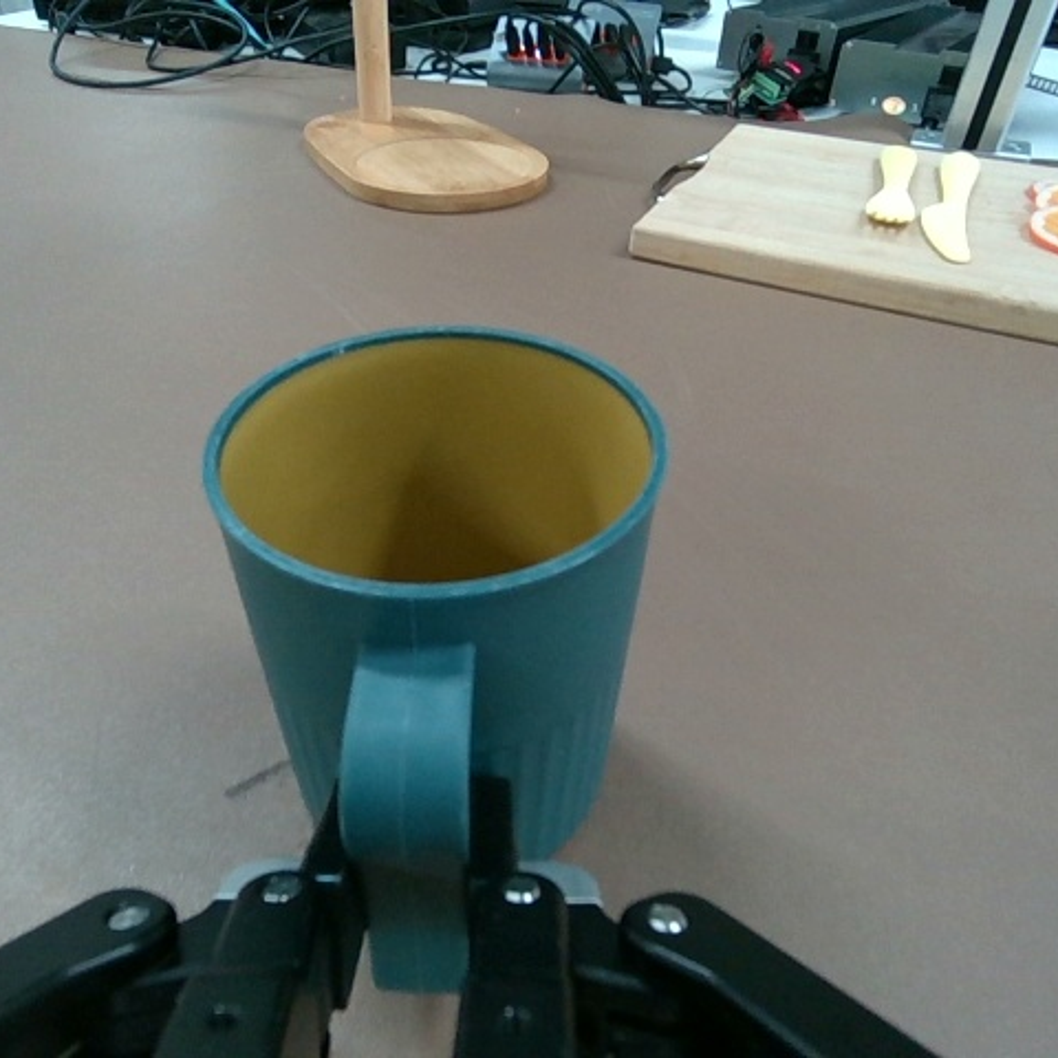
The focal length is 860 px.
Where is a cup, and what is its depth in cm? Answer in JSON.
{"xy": [435, 494], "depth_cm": 19.8}
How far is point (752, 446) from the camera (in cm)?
32.9
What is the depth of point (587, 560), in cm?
12.5
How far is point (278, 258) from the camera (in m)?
0.463
